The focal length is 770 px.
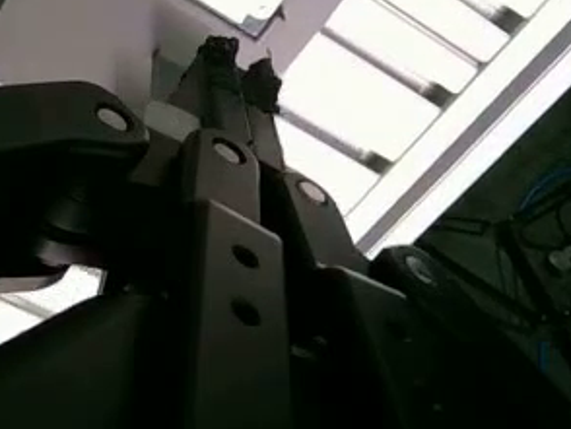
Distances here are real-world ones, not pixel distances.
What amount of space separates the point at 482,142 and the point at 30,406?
11.95 inches

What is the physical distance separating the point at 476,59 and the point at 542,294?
0.948 metres

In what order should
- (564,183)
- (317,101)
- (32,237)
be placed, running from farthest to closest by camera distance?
(564,183) > (317,101) > (32,237)

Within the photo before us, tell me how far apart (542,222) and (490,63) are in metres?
1.143

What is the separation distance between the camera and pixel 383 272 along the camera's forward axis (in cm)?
12.3

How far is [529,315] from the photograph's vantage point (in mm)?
1188

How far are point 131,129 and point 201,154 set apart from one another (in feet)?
0.037

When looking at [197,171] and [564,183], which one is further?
[564,183]

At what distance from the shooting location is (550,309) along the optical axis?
117.5cm

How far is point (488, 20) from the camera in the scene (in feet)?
1.035

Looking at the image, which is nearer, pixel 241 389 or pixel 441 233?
pixel 241 389

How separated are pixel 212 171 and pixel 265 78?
53mm

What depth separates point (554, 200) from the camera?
1362 mm

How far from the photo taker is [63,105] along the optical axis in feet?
0.354

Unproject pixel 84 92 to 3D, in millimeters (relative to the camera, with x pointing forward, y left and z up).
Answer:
(114, 31, 19)

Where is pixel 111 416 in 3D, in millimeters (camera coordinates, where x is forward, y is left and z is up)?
(72, 16, -19)

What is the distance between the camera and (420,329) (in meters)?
0.103

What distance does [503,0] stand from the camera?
1.016ft

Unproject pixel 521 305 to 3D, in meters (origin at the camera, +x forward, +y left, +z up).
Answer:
(1.216, -0.341, -0.132)

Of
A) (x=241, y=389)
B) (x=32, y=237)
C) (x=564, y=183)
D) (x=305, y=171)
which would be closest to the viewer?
(x=241, y=389)

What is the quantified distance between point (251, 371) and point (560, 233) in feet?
4.705

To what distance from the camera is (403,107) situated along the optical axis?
33.4 centimetres

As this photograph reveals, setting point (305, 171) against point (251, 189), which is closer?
point (251, 189)
